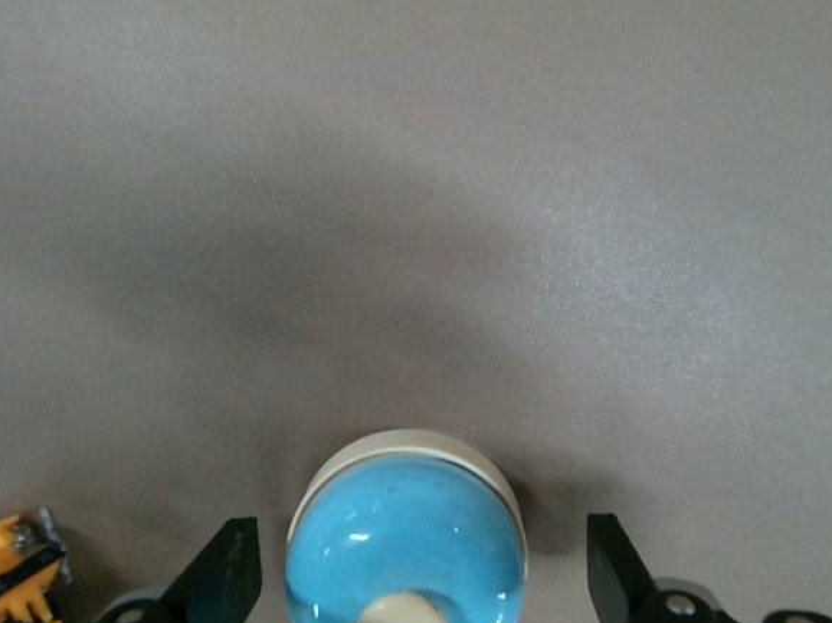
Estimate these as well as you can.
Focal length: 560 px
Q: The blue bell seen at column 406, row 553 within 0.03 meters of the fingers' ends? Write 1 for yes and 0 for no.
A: 0
